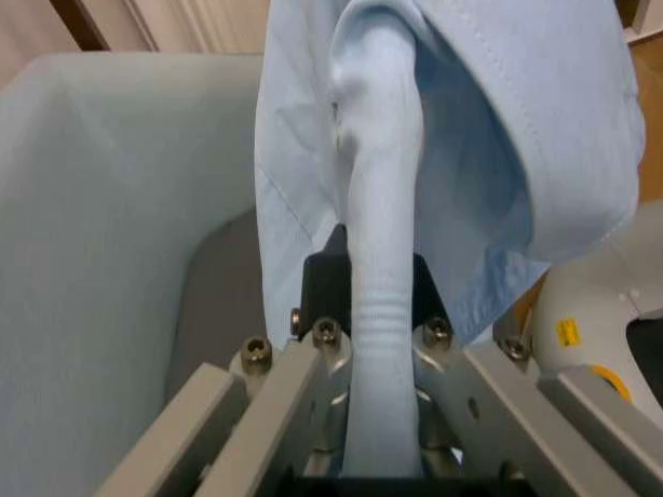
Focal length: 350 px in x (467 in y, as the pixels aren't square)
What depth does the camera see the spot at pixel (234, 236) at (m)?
Maybe 0.733 m.
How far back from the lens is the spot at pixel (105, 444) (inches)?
20.4 in.
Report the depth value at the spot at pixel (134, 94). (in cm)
Approximately 57.6 cm.
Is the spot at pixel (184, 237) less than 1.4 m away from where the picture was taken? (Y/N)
Y.
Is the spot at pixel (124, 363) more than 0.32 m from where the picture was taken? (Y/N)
Y.
